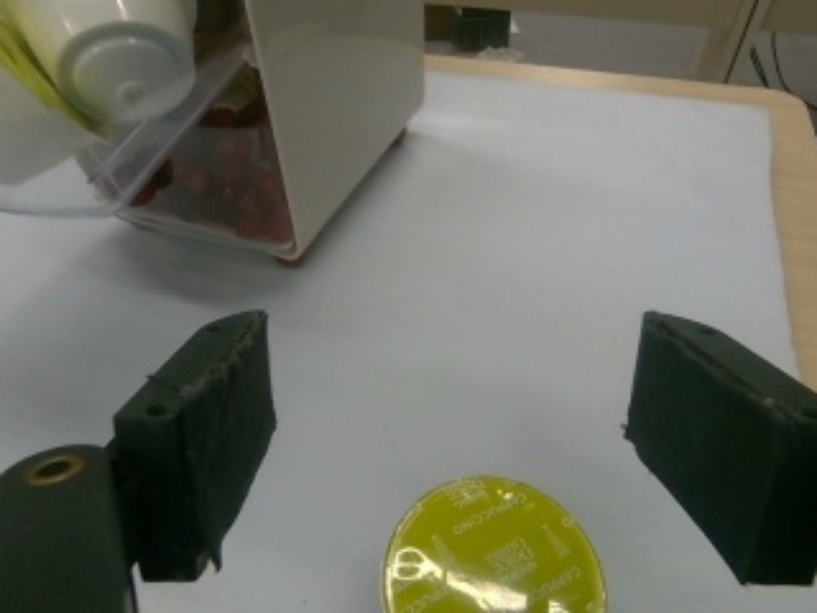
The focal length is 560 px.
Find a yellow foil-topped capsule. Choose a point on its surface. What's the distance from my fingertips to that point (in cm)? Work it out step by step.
Where the fingertips would meet: pixel (443, 338), depth ≈ 11.2 cm
Yellow foil-topped capsule: pixel (496, 550), depth ≈ 13.7 cm
Forward = object depth − fingertip depth = 13.7 − 11.2 = 2.5 cm
Right of the fingertips ≈ 1.5 cm
Down from the fingertips ≈ 5.4 cm
Straight-line distance = √(forward² + right² + down²) = √(2.5² + 1.5² + 5.4²) = 6.1 cm
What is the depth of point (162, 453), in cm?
6.6
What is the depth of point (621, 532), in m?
0.177
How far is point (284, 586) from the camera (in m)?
0.170
